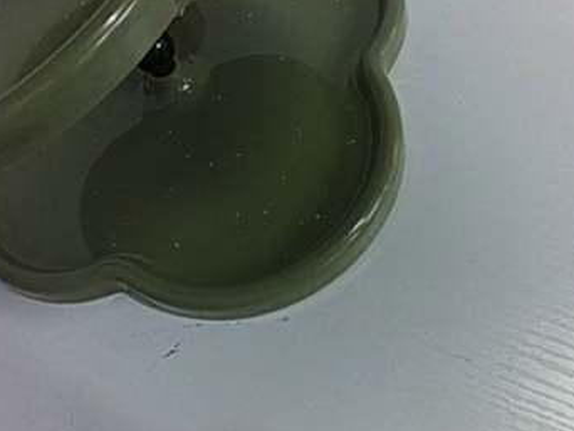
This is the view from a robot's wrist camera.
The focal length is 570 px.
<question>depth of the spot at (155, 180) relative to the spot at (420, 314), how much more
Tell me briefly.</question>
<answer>About 1.9 inches further away.</answer>
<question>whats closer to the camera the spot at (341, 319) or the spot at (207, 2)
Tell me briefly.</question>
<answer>The spot at (341, 319).</answer>
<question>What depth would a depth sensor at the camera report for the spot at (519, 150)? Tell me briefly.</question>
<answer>Looks like 10.0 inches.</answer>
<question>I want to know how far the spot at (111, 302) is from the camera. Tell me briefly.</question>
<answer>About 10.4 inches.</answer>
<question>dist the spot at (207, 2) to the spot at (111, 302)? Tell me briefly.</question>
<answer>It's about 7.2 inches.</answer>
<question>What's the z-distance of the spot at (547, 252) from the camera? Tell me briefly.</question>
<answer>About 9.1 inches from the camera.</answer>
